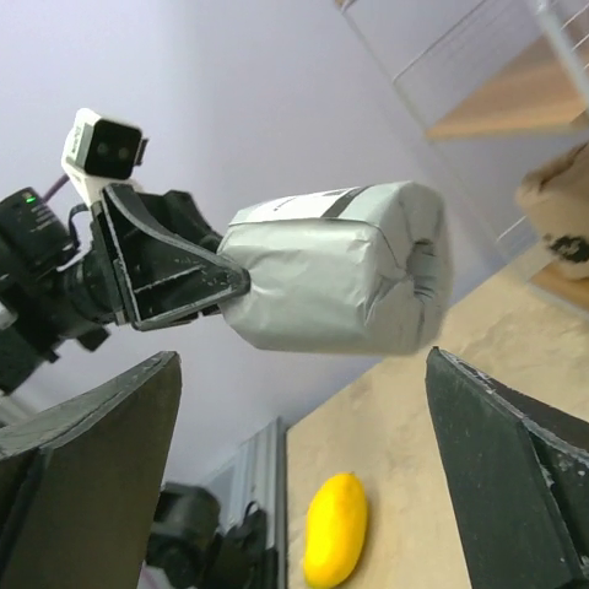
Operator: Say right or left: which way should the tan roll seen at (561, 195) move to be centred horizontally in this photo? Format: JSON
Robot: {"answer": "left"}
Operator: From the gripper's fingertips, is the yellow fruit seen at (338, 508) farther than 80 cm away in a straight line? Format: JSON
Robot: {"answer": false}
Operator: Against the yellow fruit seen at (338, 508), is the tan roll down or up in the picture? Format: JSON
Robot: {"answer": "up"}
